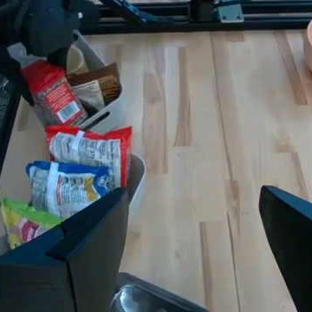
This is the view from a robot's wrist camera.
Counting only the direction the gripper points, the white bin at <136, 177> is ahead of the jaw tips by 11 inches.
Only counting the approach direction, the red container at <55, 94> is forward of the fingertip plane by 11 inches.
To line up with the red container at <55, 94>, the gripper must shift left.
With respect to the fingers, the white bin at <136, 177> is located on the left.
